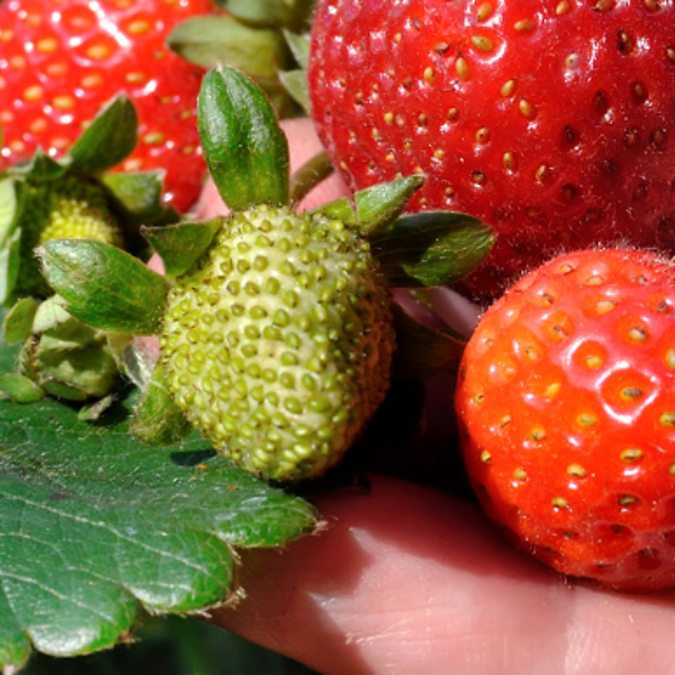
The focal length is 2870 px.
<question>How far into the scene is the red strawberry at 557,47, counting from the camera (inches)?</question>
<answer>7.5 inches</answer>
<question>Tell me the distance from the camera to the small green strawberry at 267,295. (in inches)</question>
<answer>7.2 inches</answer>
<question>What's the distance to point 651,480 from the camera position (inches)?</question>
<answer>7.3 inches</answer>
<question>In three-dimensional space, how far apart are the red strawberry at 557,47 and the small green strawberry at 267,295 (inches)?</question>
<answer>1.0 inches</answer>
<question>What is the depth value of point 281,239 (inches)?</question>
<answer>7.3 inches</answer>
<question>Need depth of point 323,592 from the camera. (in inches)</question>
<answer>7.4 inches</answer>
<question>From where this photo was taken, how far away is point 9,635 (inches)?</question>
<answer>6.9 inches</answer>
